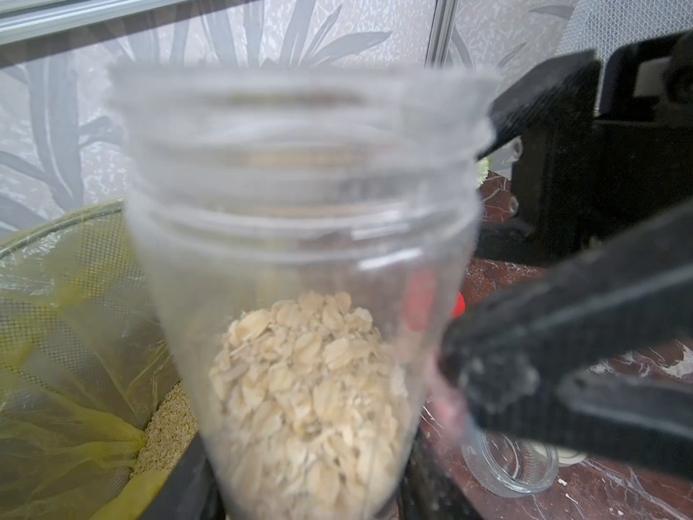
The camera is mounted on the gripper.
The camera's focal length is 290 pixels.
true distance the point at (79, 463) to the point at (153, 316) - 138 millimetres
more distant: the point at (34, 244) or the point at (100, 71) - the point at (100, 71)
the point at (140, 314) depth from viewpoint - 292 millimetres
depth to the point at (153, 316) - 303 millimetres
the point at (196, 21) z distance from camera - 351 millimetres
